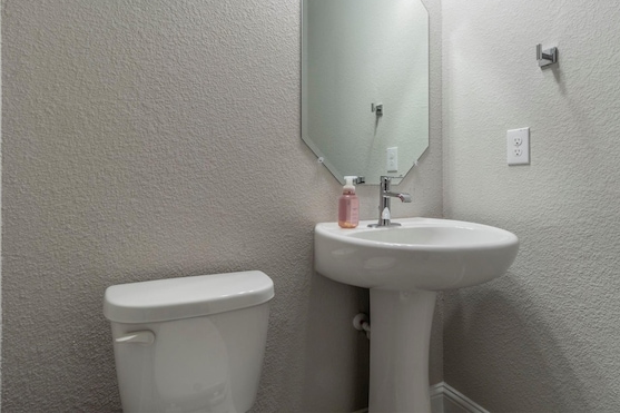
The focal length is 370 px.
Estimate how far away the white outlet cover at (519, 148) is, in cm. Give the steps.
Opposite edges: (518, 128), (518, 165)
Physical size ≈ 11.8 cm
Size in pixels = 165 - 128 = 37 px
Depth = focal length × physical size / size in pixels = 370 × 11.8 / 37 = 118.0 cm
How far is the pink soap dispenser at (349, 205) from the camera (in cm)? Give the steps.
Opposite edges: (348, 176), (348, 228)
Physical size ≈ 16.6 cm
Size in pixels = 228 - 176 = 52 px
Depth = focal length × physical size / size in pixels = 370 × 16.6 / 52 = 118.1 cm
